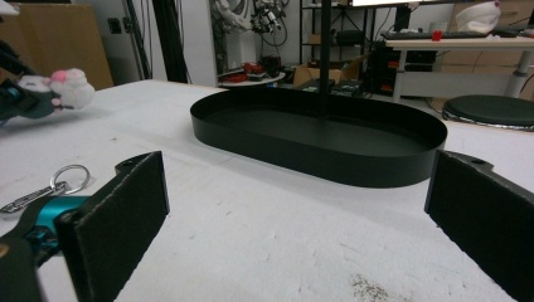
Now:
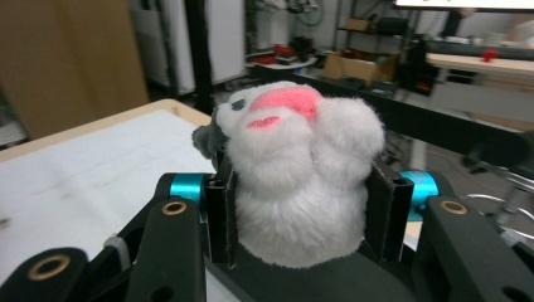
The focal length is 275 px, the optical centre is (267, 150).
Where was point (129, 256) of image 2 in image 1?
on the gripper
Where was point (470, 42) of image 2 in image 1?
[420, 32]
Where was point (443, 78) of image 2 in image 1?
[404, 66]
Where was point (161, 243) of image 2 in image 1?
on the gripper
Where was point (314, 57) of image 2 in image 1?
[283, 72]
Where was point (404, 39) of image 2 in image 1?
[364, 49]
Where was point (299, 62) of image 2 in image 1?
[269, 78]
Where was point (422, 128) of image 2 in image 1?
moved
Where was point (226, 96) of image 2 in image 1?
hidden
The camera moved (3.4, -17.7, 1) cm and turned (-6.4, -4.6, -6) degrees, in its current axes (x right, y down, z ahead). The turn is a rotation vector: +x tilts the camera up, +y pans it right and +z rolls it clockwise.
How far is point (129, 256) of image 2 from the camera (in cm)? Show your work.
Same point in image 1: it moves with the camera, so can't triangulate
Depth ≈ 6.5 cm
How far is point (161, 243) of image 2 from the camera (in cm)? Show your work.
Same point in image 1: it moves with the camera, so can't triangulate
Depth ≈ 5.6 cm
